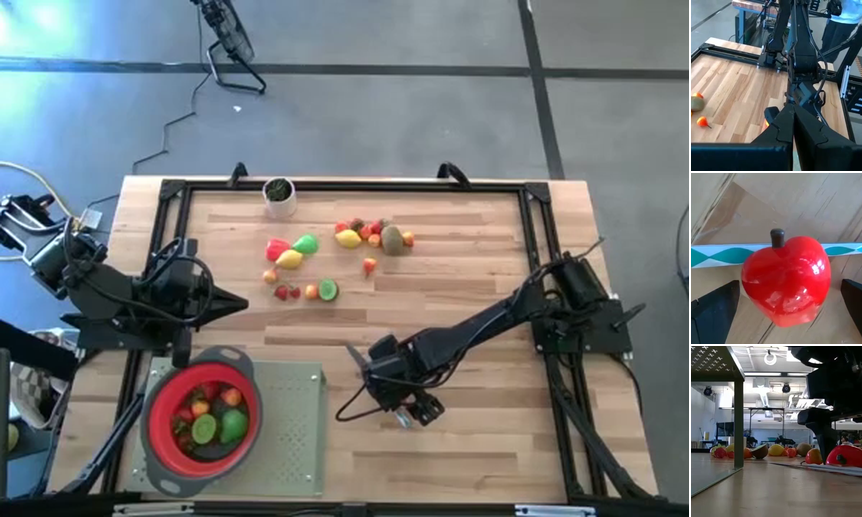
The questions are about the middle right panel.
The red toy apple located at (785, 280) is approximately 5.0 centimeters in width.
